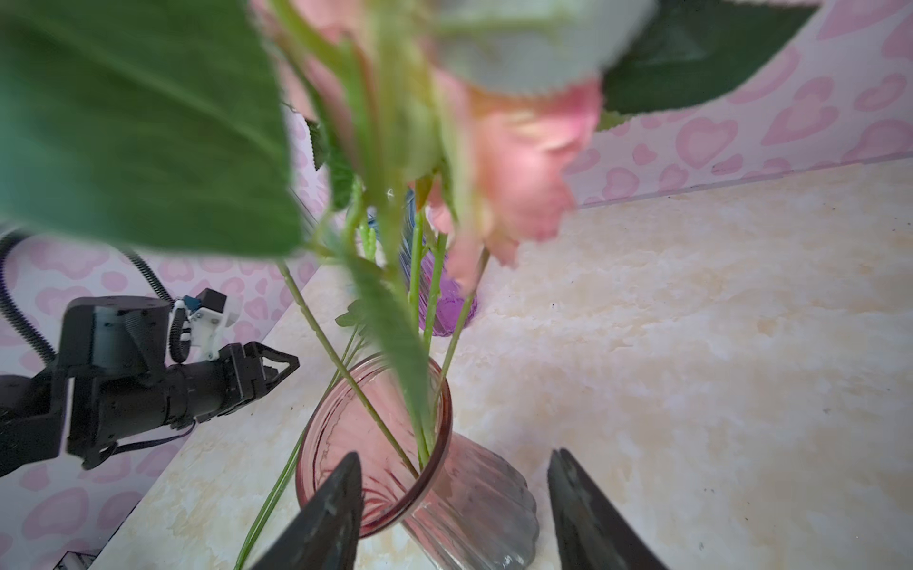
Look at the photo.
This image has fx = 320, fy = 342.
- How far are the gripper fingertips from the ribbed pink vase, in inches?
- 6.3 inches
